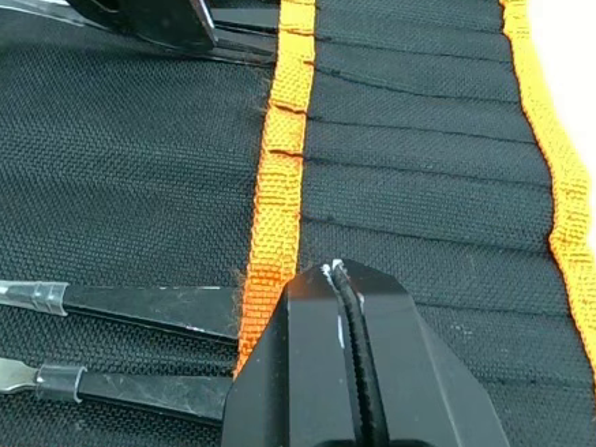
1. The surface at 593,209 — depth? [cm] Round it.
12 cm
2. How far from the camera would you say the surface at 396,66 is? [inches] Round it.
6 in
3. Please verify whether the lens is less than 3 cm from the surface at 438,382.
no
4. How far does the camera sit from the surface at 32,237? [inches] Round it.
4 in
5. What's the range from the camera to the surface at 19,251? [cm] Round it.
10 cm
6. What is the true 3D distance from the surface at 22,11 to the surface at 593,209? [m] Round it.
0.15 m
